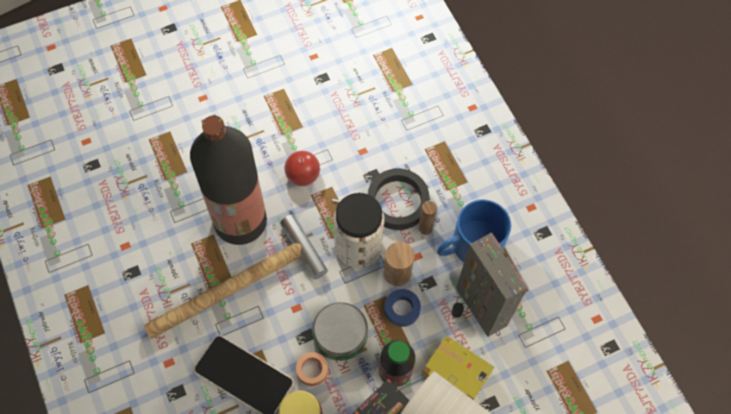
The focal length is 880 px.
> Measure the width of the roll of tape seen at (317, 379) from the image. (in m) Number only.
0.05
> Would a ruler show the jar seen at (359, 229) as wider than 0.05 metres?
Yes
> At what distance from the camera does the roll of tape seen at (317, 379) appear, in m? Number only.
1.32
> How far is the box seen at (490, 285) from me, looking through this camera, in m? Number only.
1.24
